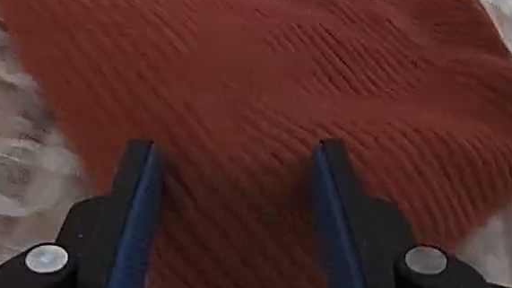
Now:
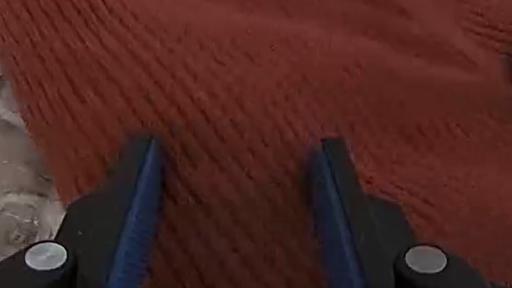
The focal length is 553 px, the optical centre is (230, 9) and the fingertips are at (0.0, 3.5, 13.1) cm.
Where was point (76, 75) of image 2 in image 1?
[72, 46]
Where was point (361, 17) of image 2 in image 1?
[323, 5]
